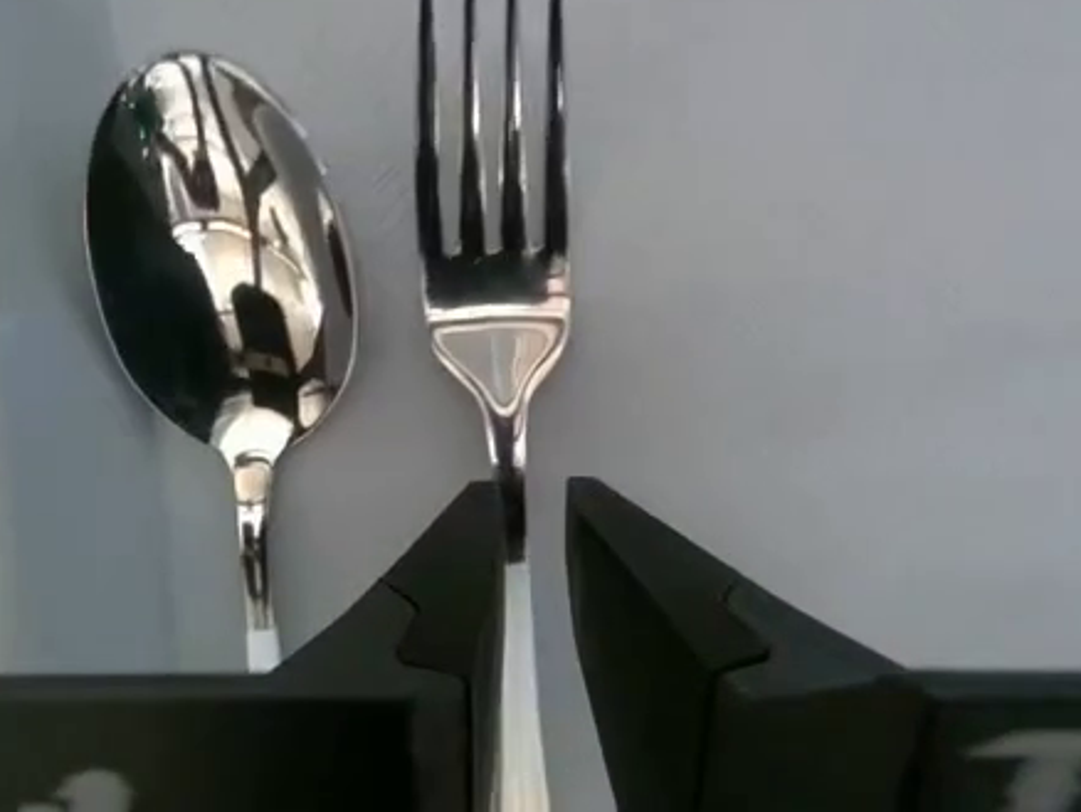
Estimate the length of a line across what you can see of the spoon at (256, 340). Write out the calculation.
Real size ~ 3.0 cm
Opposite edges: (140, 389), (352, 301)
Size in the image = sqrt((352 - 140)**2 + (389 - 301)**2) = 230 px
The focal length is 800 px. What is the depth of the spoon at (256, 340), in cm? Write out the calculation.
Distance from the camera = focal length * real size / size in the image = 800 * 3.0 / 230 = 10.4 cm
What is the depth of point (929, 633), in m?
0.125
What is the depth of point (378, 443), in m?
0.117
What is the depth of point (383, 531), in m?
0.118
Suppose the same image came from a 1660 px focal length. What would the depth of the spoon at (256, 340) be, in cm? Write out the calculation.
Distance from the camera = focal length * real size / size in the image = 1660 * 3.0 / 230 = 21.7 cm
